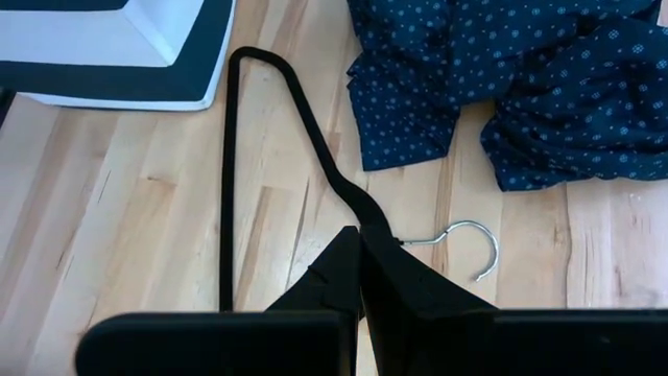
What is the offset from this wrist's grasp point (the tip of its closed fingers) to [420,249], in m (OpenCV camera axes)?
(0.066, 0.036, 0.190)

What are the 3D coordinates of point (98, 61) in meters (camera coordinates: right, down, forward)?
(-0.186, -0.100, 0.269)

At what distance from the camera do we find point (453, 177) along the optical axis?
1.022ft

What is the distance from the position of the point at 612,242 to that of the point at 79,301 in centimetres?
48.1

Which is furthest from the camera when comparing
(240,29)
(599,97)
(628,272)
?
(240,29)

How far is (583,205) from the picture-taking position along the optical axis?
11.51 inches

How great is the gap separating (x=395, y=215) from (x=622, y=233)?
0.189 m

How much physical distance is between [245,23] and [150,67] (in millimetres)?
150

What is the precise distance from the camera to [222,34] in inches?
13.99

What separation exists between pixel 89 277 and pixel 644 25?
0.476 meters

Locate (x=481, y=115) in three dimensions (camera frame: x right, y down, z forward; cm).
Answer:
(14.1, -6.8, 32.2)

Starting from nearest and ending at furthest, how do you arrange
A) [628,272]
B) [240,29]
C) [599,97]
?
1. [599,97]
2. [628,272]
3. [240,29]

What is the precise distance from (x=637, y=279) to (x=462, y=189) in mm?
153

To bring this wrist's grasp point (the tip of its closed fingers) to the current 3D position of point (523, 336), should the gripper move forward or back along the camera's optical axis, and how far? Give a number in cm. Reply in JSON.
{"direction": "back", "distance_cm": 7.4}

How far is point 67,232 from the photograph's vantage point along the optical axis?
341 millimetres

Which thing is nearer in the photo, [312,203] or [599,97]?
[599,97]

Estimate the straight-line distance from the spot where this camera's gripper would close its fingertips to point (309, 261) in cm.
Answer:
20.7

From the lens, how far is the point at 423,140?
0.322m

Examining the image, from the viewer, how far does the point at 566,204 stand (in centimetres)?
29.4

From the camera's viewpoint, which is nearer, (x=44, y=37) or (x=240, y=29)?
(x=44, y=37)

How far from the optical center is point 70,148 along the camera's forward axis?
0.366m

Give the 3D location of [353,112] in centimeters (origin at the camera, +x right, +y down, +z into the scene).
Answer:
(2.0, -7.5, 33.9)

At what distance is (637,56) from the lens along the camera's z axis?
202mm

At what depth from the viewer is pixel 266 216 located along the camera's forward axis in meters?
0.323

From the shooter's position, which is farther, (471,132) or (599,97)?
(471,132)

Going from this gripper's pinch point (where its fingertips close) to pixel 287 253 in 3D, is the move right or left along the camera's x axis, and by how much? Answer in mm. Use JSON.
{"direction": "left", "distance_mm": 52}

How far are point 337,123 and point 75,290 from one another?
0.300 m
